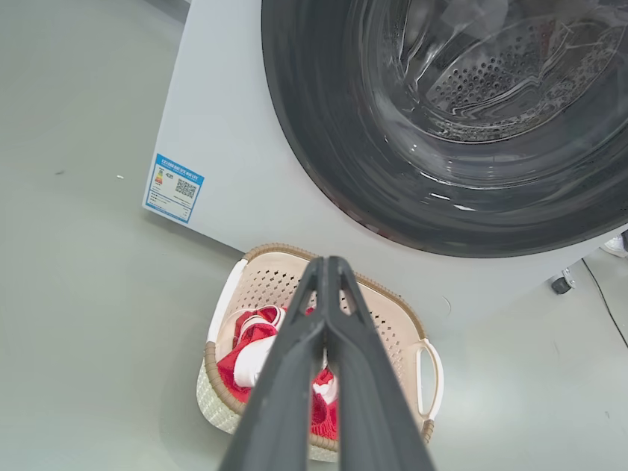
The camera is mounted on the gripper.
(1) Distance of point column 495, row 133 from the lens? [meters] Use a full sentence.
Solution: The range from the camera to point column 495, row 133 is 0.461 m.
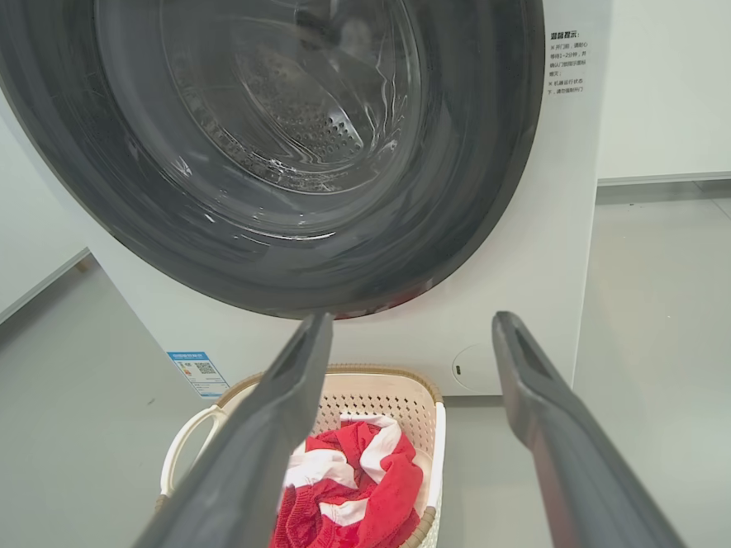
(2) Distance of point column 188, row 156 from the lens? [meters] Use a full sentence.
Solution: The range from the camera to point column 188, row 156 is 0.497 m.
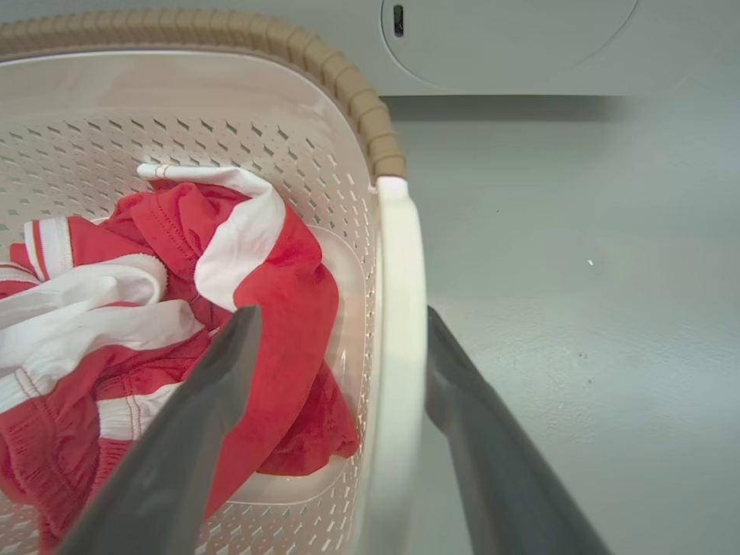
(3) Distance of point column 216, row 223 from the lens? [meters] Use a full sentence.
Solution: The range from the camera to point column 216, row 223 is 0.184 m.
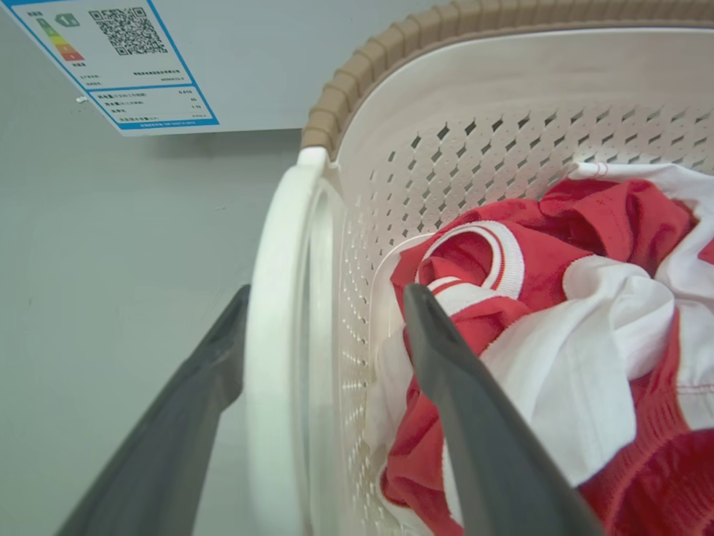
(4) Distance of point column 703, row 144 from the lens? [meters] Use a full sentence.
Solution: The range from the camera to point column 703, row 144 is 0.176 m.
